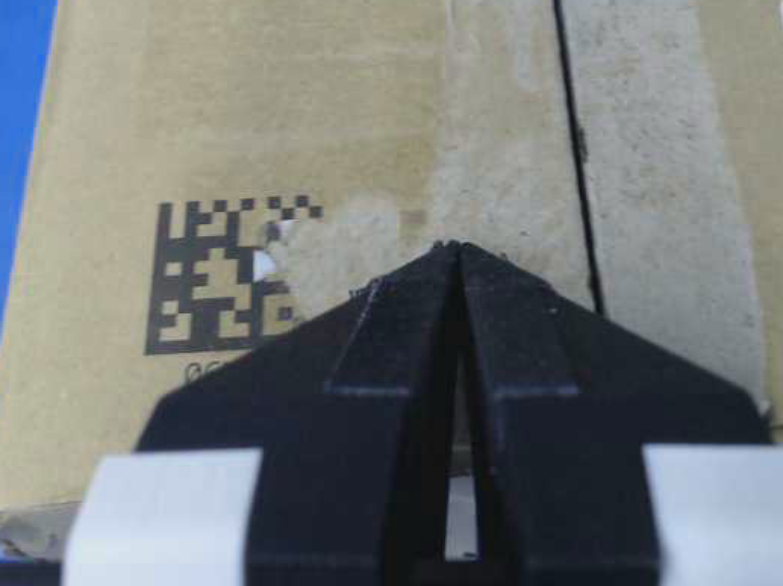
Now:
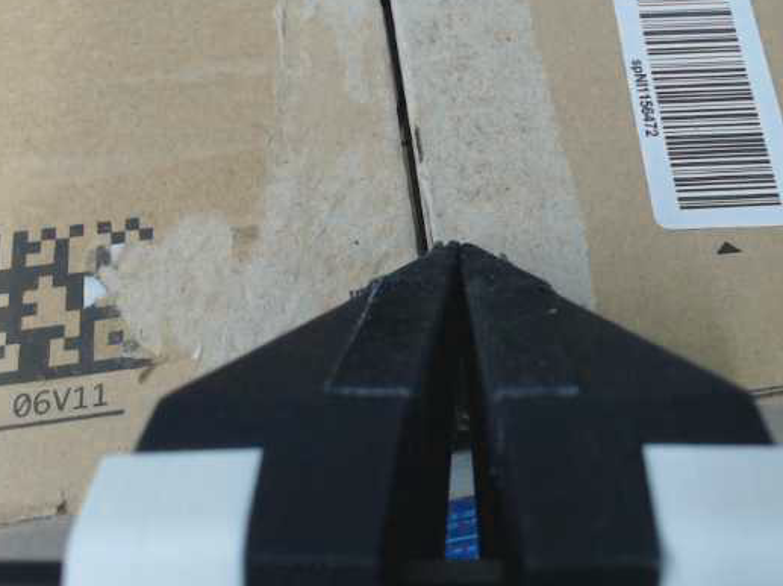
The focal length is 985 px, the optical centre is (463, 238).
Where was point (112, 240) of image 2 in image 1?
[282, 215]
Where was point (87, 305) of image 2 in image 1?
[257, 279]
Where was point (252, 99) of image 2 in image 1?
[420, 81]
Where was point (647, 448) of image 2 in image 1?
on the gripper
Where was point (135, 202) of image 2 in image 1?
[305, 179]
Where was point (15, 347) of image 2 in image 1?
[187, 316]
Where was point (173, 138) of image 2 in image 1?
[342, 117]
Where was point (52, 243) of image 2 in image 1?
[223, 215]
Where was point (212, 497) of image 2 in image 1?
on the gripper
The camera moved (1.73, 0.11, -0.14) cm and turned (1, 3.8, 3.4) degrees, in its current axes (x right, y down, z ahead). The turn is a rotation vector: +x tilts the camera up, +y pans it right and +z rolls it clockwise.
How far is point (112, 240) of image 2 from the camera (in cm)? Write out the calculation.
Same point in image 1: (282, 215)
Lens distortion: small
Corrected for the turn = (282, 215) rotated by (-1, -3.8, -3.4) degrees = (213, 245)
Parallax in x = 213 - 112 = 101 px
Pixels from centre = 213 - 463 = -250 px
Depth = (focal length · move right - pixels from centre · move ahead) / parallax = (985 · 1.73 - (-250) · (-0.14)) / 101 = (1704.05 - 35) / 101 = 1669.05 / 101 = 16.5 cm
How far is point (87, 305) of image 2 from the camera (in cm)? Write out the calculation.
Same point in image 1: (257, 279)
Lens distortion: small
Corrected for the turn = (257, 279) rotated by (-1, -3.8, -3.4) degrees = (191, 311)
Parallax in x = 191 - 87 = 104 px
Pixels from centre = 191 - 463 = -272 px
Depth = (focal length · move right - pixels from centre · move ahead) / parallax = (985 · 1.73 - (-272) · (-0.14)) / 104 = (1704.05 - 38.08) / 104 = 1665.97 / 104 = 16.0 cm
